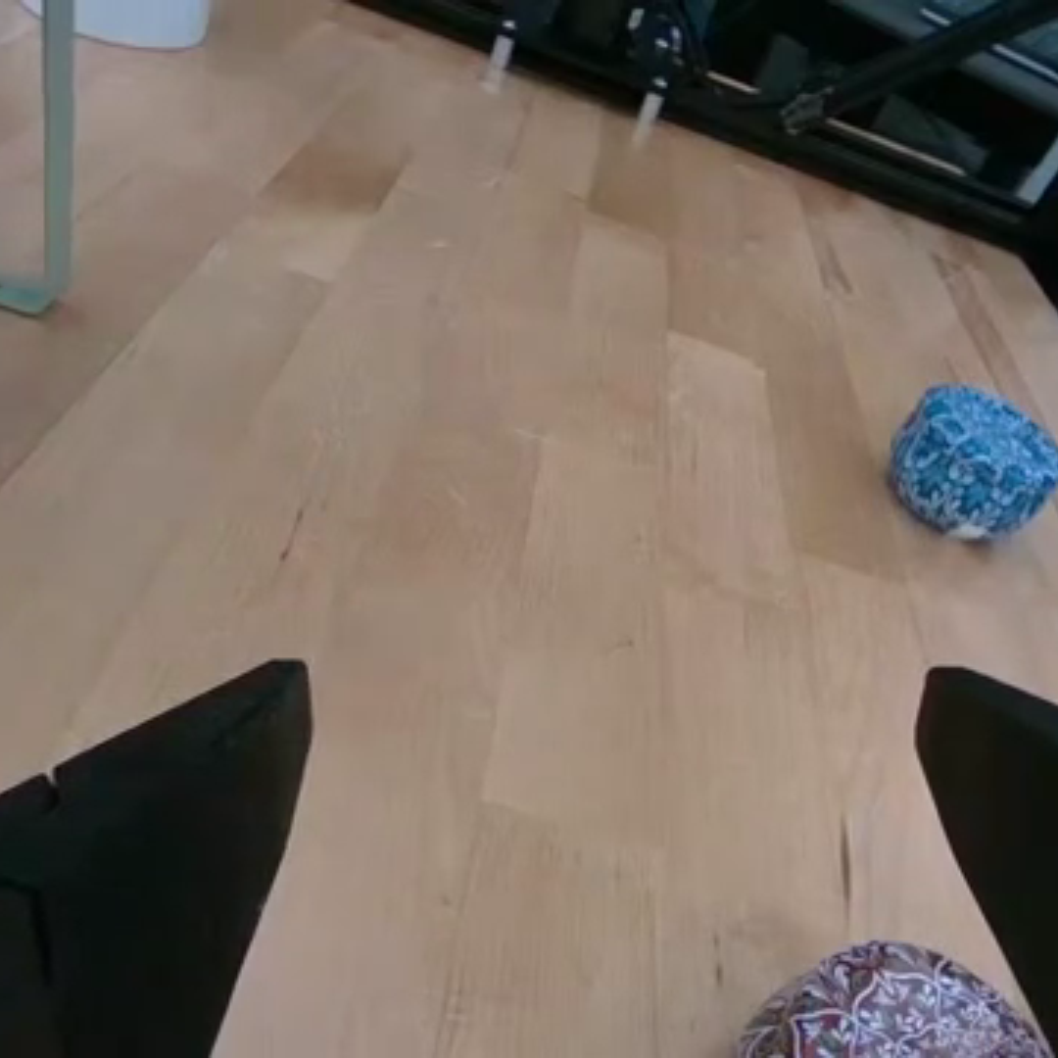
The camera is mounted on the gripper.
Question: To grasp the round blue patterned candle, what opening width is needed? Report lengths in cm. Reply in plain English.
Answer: Measured across, the round blue patterned candle comes to 5.9 cm.

